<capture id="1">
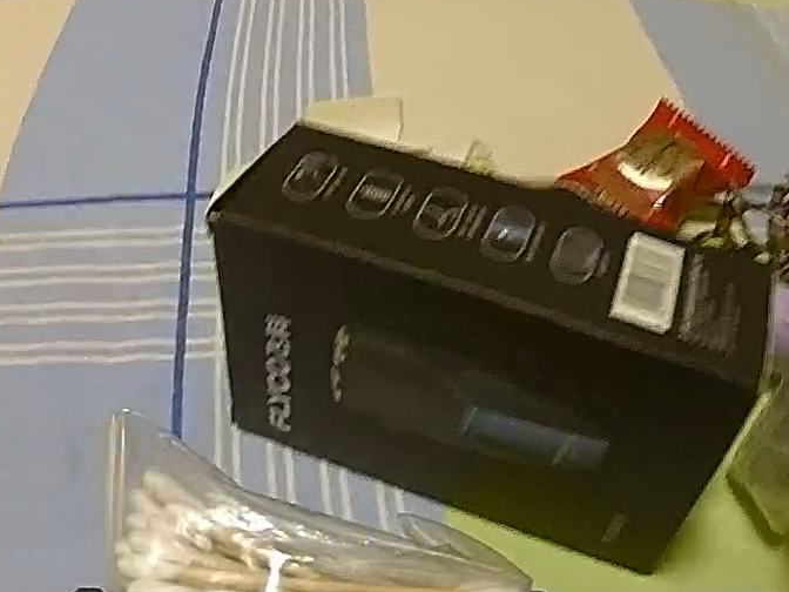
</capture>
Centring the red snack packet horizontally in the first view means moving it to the left.
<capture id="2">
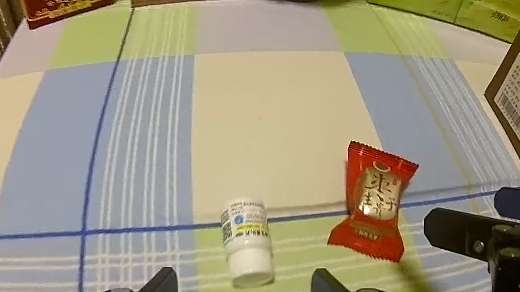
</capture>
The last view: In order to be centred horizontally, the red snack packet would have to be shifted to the left.
